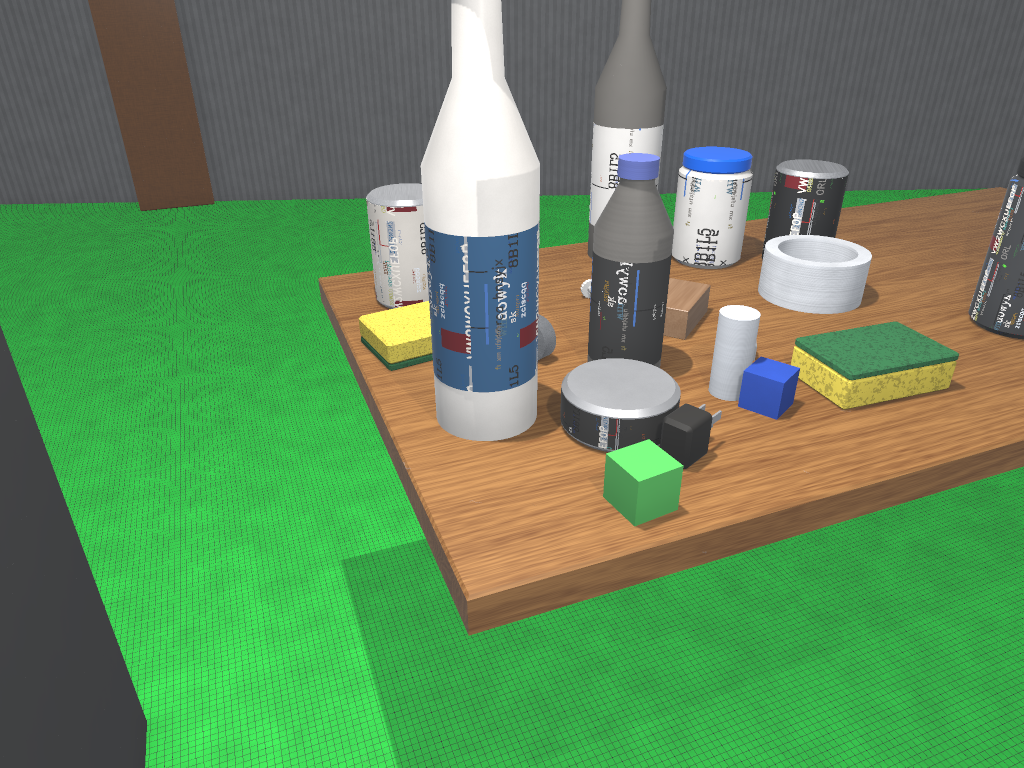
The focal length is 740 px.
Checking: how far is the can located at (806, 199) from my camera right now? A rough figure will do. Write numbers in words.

seven hundred eighty-one millimetres

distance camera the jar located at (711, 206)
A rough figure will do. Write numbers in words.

seven hundred ninety-seven millimetres

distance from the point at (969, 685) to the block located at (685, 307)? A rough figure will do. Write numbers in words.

eight hundred seventeen millimetres

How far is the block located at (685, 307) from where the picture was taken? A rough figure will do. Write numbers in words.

six hundred sixty-seven millimetres

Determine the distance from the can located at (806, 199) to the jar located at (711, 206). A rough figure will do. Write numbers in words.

ninety-seven millimetres

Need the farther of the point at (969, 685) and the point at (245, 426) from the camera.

the point at (245, 426)

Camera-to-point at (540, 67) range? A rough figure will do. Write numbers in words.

three thousand two hundred four millimetres

